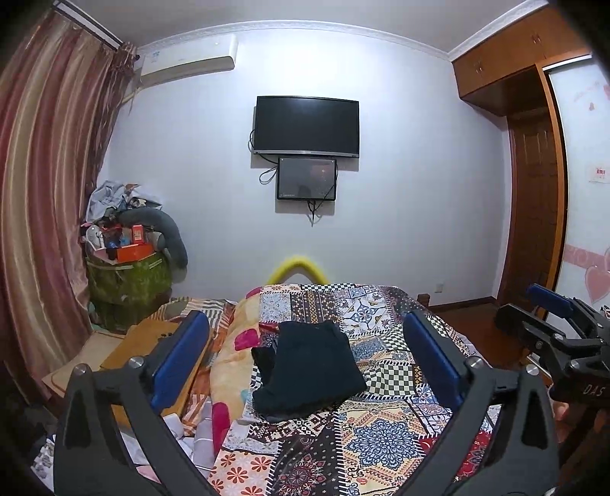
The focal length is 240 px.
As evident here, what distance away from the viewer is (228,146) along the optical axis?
4.899 ft

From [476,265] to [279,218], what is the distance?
1909mm

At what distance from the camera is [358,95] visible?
1.472 m

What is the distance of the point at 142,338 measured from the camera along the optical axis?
0.652 m

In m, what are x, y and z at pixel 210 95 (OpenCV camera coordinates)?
(-0.720, -1.133, 1.393)

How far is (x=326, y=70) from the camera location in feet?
4.630

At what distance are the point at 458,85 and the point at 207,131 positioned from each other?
225.2 centimetres

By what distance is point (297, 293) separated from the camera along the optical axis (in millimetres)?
942

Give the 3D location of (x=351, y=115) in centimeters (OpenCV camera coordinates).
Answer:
(32.1, -91.6, 144.7)

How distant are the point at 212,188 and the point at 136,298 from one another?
3.040 feet

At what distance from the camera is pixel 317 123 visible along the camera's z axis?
1.445 meters

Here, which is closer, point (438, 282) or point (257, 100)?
point (257, 100)

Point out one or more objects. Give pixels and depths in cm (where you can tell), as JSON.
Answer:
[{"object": "curtain", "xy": [42, 214]}, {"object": "quilt", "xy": [385, 435], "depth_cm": 29.8}]

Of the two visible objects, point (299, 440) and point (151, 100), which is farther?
point (151, 100)

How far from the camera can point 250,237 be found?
163.5 centimetres

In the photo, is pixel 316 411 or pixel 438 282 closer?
pixel 316 411

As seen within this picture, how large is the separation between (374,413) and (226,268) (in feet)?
4.897

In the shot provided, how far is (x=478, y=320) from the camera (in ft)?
5.310
